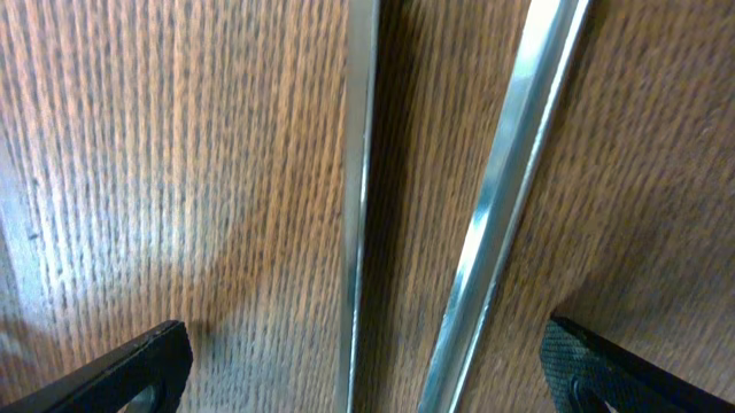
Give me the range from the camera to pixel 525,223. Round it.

9 centimetres

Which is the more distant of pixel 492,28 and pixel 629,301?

pixel 629,301

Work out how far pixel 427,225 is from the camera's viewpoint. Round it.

9 centimetres

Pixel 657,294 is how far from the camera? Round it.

9 centimetres

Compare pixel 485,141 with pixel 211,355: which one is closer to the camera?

pixel 485,141

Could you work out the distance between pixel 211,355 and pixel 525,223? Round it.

9 centimetres

